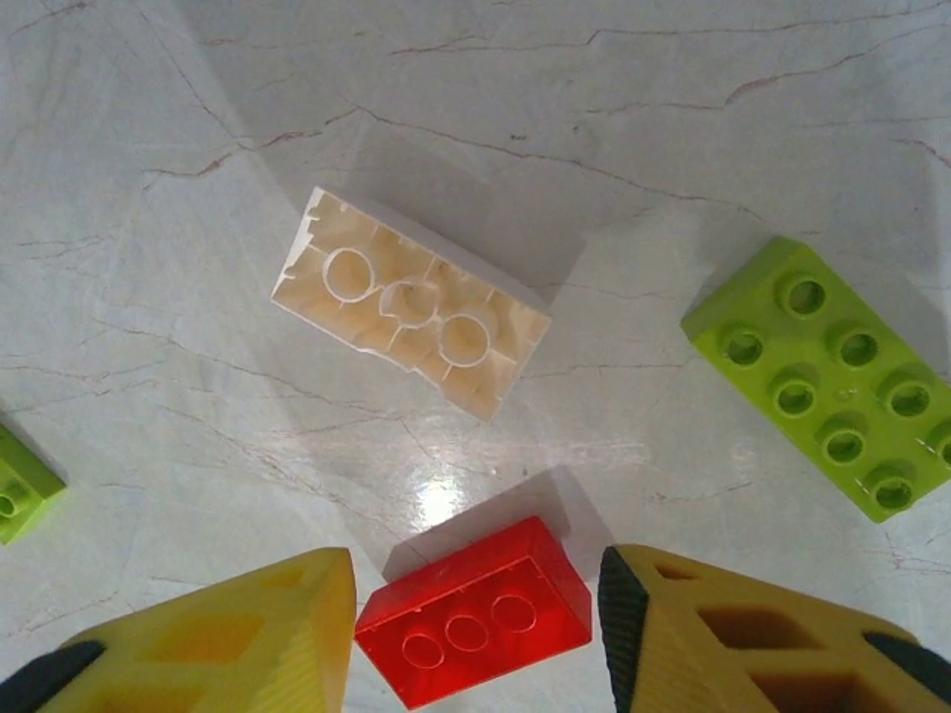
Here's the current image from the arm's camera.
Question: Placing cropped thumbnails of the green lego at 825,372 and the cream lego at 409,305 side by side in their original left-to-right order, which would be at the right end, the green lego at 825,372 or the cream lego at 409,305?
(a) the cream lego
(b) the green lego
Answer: (b) the green lego

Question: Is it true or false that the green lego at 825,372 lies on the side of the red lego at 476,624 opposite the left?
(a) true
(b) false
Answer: (a) true

